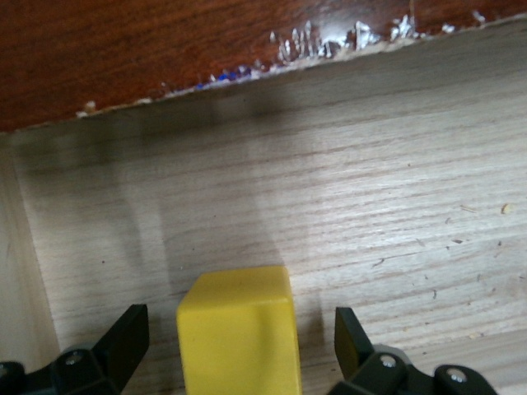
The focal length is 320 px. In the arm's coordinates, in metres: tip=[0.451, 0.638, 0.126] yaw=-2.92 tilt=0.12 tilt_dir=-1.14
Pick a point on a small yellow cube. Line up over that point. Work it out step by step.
Small yellow cube: pixel (238, 339)
Going straight down, the gripper lands at: (244, 314)
Gap right in the image: about 0.000 m
Gap up in the image: about 0.002 m
Image right, in the arm's axes = (cos(yaw), sin(yaw)) = (cos(-2.92), sin(-2.92)) = (-0.976, -0.220)
Image up, in the arm's axes = (-sin(yaw), cos(yaw)) = (0.220, -0.976)
Move = gap right * image right + gap up * image up = 0.000 * (-0.976, -0.220) + 0.002 * (0.220, -0.976) = (0.000, -0.002) m
Goal = tip + move = (0.451, 0.638) + (0.000, -0.002) = (0.451, 0.636) m
Length of the move = sqrt(0.000^2 + (-0.002)^2) = 0.002 m
Lined up to begin with (within 0.02 m)? 0.002 < 0.02, so yes
